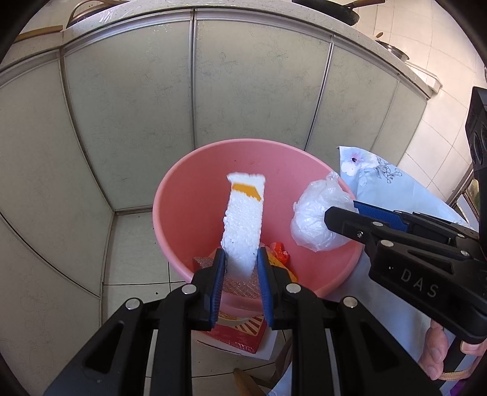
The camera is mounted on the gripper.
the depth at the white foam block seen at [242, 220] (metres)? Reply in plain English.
0.133 m or so.
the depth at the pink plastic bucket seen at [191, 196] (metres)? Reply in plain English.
0.239 m or so.
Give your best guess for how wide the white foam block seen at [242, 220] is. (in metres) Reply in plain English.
Just about 0.026 m.
